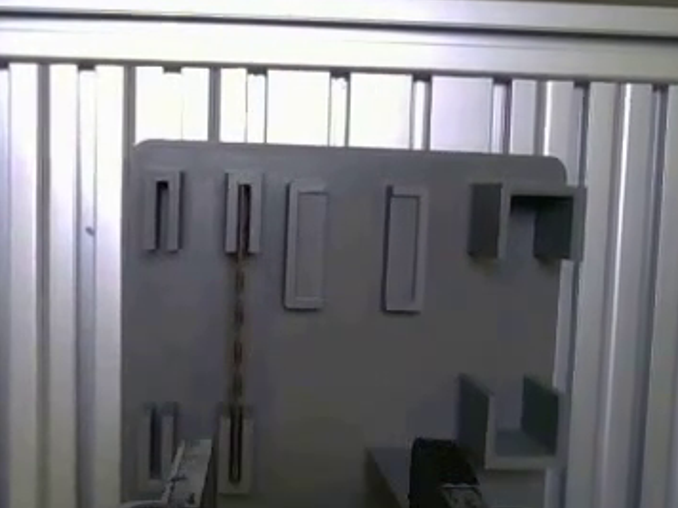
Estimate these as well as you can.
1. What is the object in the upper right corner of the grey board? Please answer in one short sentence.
It is a grey, U-shaped bracket with its opening facing downward.
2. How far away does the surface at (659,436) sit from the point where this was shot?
39.9 cm from the camera.
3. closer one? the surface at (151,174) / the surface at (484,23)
I'd say the surface at (151,174).
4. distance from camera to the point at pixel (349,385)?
Estimated at 36.2 cm.
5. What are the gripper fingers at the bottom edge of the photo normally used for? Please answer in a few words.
Grasping and holding objects
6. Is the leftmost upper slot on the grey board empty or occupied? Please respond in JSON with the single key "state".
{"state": "empty"}
